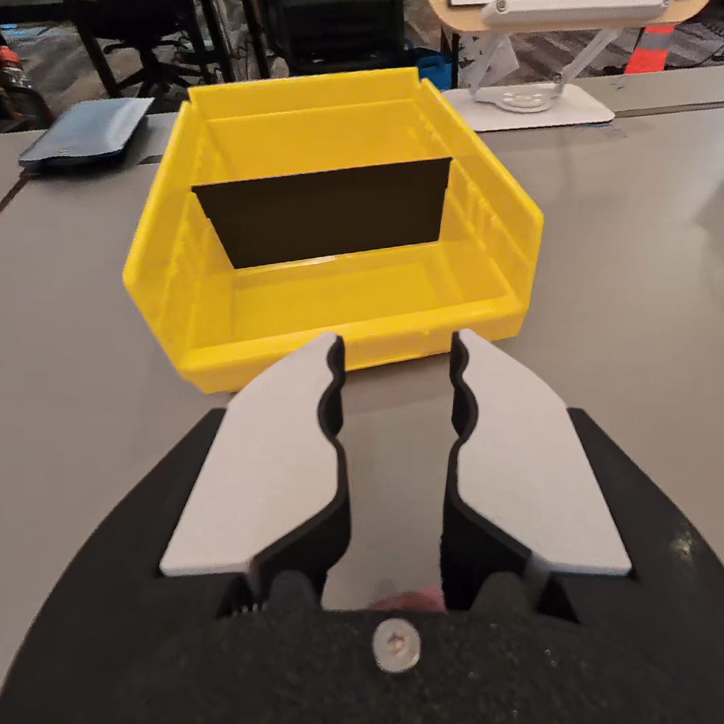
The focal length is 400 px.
Query: What's the depth to the yellow bin @ column 254, row 316?
Result: 32.7 centimeters.
Query: depth of the dark pouch @ column 82, row 134 relative to the point at column 533, row 184, how much more
Result: 9.7 centimeters.
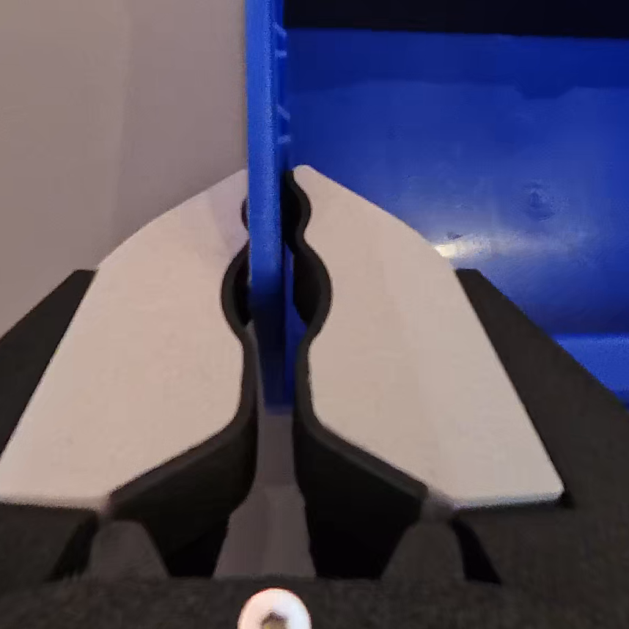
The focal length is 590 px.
Query: What's the depth to the point at column 122, row 615?
Result: 5.4 centimeters.
